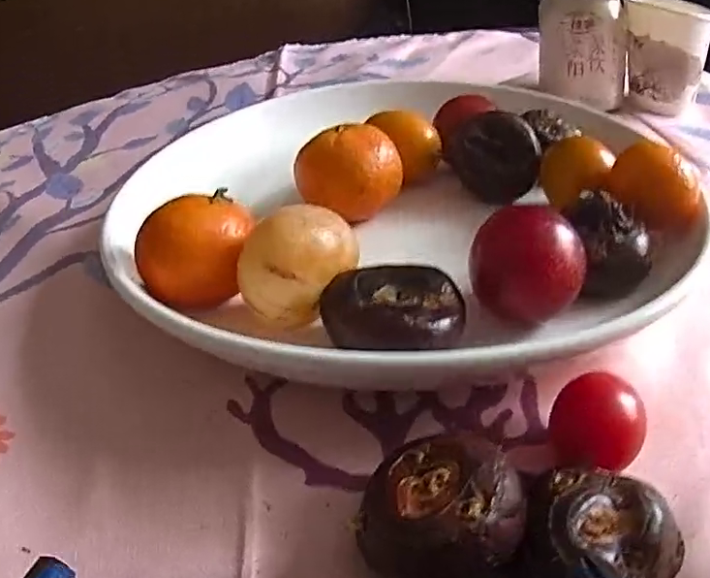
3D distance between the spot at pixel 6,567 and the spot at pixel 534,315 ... 181 mm
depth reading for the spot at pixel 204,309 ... 211 mm
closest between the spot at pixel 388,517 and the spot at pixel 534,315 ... The spot at pixel 388,517
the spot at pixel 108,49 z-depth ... 995 mm
